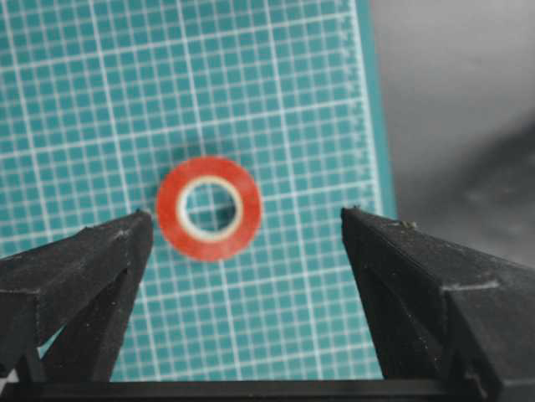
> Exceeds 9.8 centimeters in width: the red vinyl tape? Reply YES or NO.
NO
